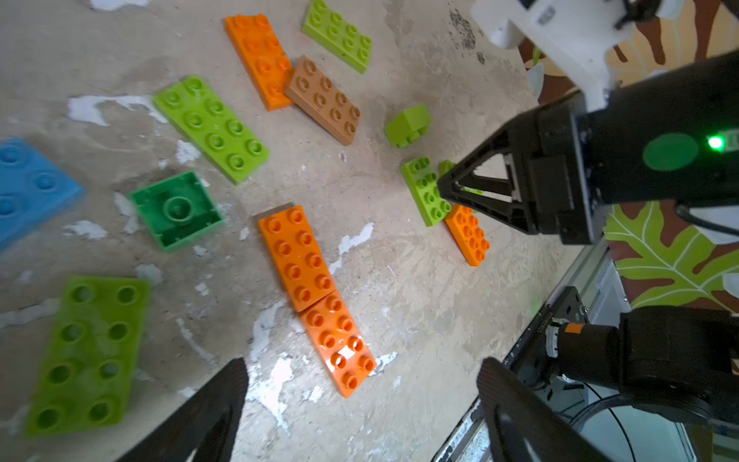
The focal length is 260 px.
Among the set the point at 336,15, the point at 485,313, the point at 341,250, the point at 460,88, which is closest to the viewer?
the point at 341,250

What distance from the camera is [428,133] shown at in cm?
29.0

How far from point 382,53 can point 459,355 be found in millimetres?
300

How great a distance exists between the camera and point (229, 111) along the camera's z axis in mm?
172

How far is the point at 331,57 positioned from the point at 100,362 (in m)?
0.25

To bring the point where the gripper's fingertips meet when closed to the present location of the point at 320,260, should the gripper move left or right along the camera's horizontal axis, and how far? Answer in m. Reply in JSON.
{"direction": "left", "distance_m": 0.033}

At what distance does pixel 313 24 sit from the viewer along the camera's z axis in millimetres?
220

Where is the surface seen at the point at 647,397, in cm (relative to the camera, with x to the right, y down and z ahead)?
(26.5, 15.1, 24.4)

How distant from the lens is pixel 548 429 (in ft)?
0.21

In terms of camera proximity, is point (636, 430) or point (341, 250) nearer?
point (341, 250)

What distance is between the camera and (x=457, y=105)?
328mm

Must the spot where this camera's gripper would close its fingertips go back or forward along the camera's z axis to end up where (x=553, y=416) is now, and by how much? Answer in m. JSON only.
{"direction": "back", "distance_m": 0.028}

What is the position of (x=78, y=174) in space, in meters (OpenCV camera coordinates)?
(-0.152, -0.026, 0.136)

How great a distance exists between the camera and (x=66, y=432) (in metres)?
0.11

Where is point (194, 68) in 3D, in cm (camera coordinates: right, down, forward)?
(-11.6, -10.0, 17.5)

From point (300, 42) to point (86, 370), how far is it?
0.24 metres

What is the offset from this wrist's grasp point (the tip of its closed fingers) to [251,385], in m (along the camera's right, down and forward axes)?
(-0.071, 0.042, 0.066)

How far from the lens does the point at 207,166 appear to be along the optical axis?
6.66 inches

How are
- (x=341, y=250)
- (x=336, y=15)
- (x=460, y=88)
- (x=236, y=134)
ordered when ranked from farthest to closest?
(x=460, y=88) > (x=336, y=15) > (x=341, y=250) > (x=236, y=134)

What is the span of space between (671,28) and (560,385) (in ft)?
1.61

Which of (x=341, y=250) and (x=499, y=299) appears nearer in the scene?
(x=341, y=250)

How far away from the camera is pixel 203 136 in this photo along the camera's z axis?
162mm

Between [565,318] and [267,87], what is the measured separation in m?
0.44

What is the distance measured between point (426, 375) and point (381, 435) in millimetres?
59

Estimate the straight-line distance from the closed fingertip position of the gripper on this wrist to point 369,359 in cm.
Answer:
10.4

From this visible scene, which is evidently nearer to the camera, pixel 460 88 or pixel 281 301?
pixel 281 301

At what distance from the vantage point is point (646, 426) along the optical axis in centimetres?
44.9
